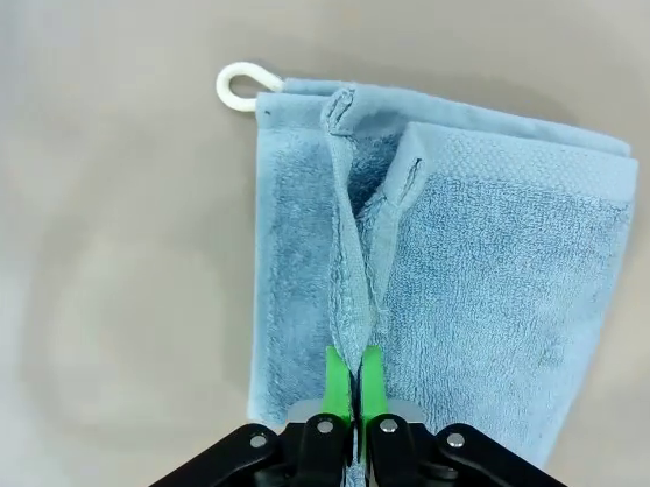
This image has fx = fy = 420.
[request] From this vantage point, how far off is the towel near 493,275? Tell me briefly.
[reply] Roughly 17.0 cm from the viewpoint.
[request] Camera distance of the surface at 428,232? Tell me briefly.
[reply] Approximately 16.6 cm.
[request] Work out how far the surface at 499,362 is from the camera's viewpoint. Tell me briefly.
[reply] I'd say 18.3 cm.
